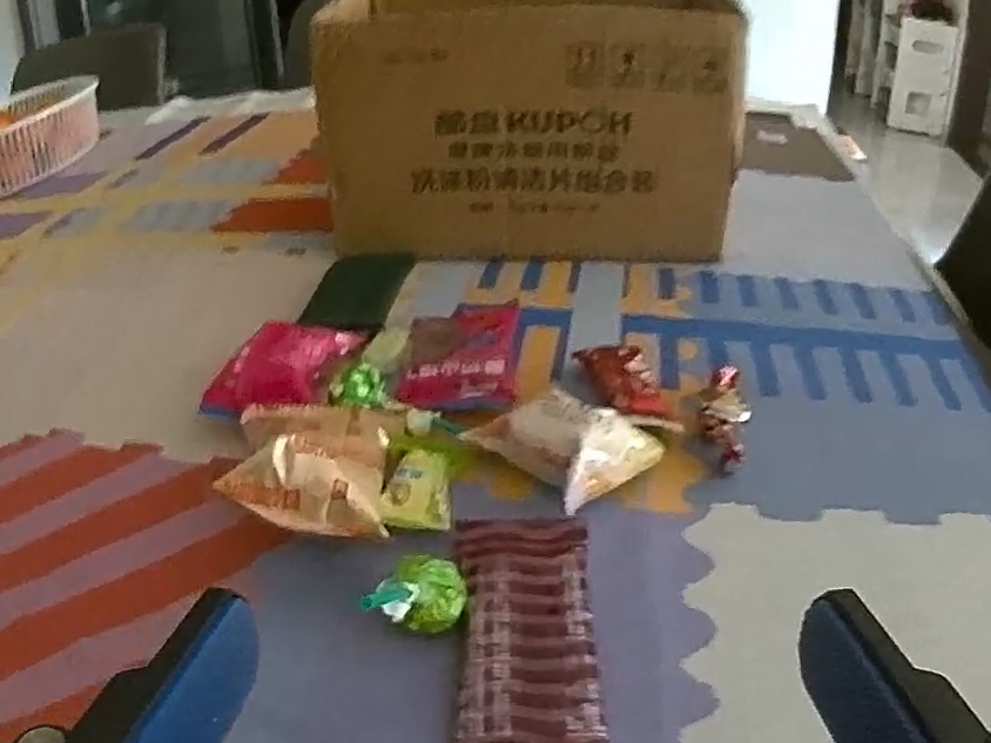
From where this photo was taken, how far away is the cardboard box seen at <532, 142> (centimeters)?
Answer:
About 37.2 centimeters from the camera.
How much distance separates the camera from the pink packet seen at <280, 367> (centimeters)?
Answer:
Estimated at 29.8 centimeters.
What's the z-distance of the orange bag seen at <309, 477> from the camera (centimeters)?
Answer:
That's 23.3 centimeters.
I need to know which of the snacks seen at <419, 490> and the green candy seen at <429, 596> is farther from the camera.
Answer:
The snacks is farther.
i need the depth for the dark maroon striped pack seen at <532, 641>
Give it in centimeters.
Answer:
Close to 21.3 centimeters.
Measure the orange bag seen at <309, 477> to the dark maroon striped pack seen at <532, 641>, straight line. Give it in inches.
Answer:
Around 3.6 inches.
